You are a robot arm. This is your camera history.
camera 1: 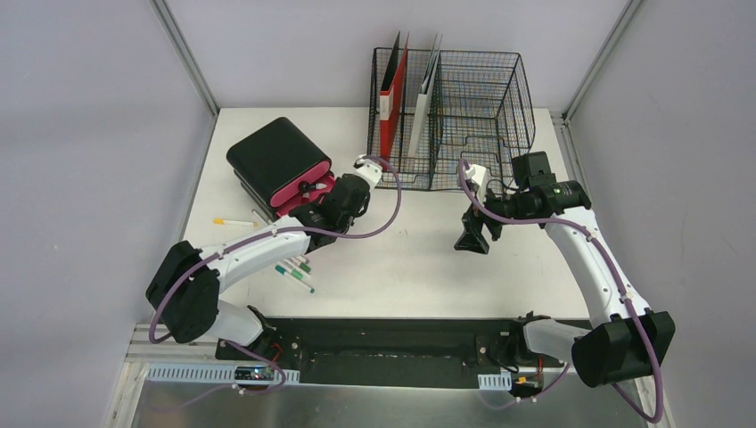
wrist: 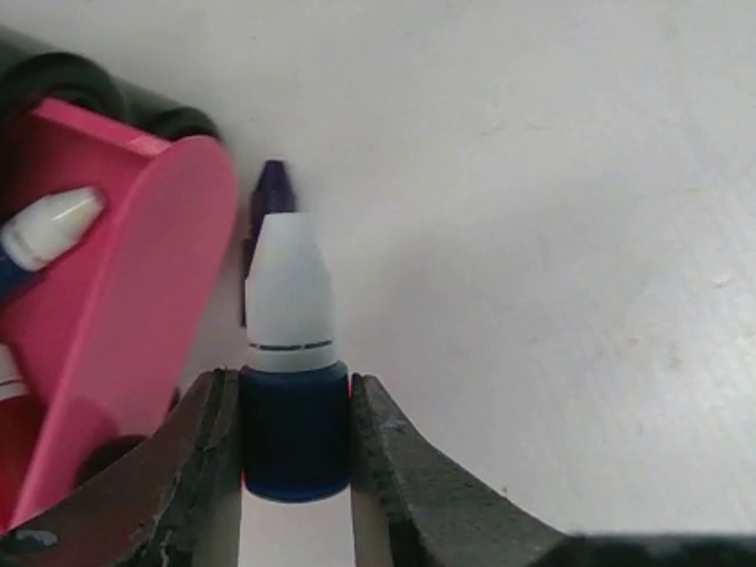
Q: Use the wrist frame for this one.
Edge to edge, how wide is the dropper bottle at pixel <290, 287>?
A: 1.5 cm
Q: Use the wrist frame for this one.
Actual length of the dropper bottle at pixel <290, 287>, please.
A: 5.2 cm
